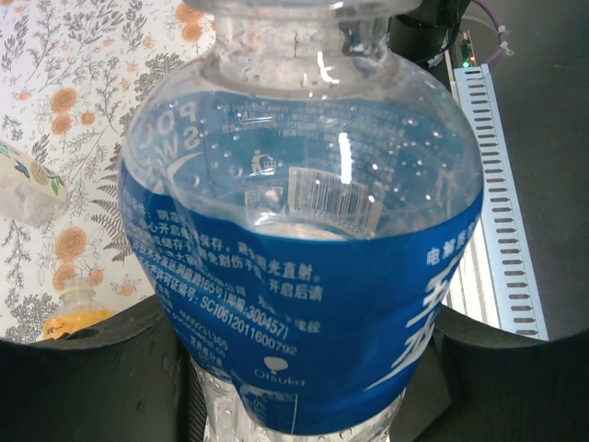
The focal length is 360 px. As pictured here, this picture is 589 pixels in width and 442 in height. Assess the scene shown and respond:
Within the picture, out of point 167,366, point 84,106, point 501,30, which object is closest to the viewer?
point 167,366

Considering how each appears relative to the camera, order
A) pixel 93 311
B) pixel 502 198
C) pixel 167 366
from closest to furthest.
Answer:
pixel 167 366, pixel 93 311, pixel 502 198

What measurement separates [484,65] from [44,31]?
24.90 inches

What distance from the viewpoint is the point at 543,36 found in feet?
1.41

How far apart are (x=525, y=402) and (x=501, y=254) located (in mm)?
359

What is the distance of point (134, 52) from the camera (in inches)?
20.10

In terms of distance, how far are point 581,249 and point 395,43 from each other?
0.29m

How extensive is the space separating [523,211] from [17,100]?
0.67 meters

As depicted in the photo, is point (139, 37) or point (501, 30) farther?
point (139, 37)

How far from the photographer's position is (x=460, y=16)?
339 millimetres

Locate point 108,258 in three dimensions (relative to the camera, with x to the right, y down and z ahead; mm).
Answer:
(-211, 42, 414)

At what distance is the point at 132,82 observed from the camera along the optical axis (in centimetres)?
49.3

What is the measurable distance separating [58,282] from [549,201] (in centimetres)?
54.6

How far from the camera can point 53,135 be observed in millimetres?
482

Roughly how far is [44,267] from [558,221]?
0.57 m

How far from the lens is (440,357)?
71 millimetres

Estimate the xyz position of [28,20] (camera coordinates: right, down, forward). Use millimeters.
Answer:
(-414, -316, 563)

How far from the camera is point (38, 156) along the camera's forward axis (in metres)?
0.47

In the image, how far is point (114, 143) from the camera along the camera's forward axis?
46.5cm

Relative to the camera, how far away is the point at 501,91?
415 millimetres

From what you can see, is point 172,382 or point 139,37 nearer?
point 172,382

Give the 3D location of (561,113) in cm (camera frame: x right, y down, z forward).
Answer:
(30.1, -12.0, 39.7)

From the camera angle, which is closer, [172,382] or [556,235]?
[172,382]
